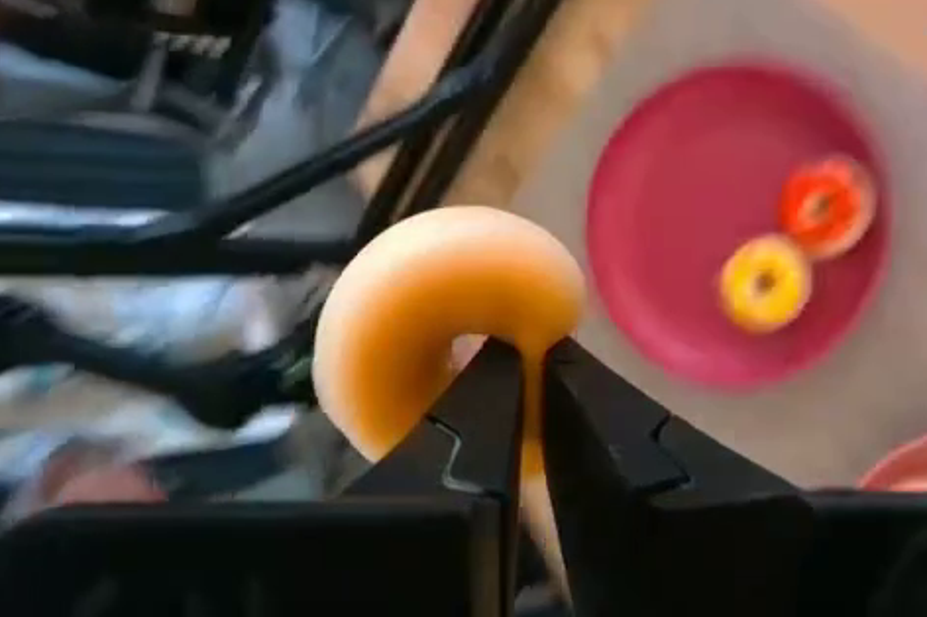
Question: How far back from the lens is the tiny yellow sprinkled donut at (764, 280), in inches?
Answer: 15 in.

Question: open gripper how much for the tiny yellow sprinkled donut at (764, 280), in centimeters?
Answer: 6 cm.

